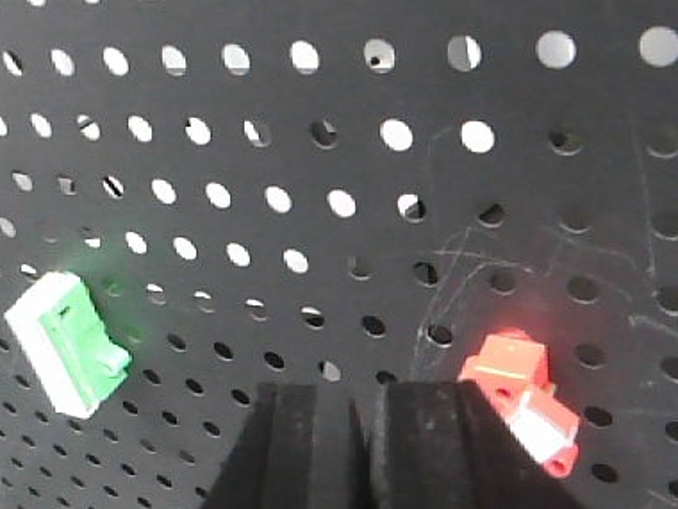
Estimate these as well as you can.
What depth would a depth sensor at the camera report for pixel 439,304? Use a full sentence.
The z-distance from the camera to pixel 439,304 is 19.2 cm.
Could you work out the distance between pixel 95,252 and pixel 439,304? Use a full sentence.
The real-world distance between pixel 95,252 and pixel 439,304 is approximately 9.7 cm.
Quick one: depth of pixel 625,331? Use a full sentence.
From where the picture was taken, pixel 625,331 is about 17.2 cm away.
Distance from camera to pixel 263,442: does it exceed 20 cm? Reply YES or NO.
NO
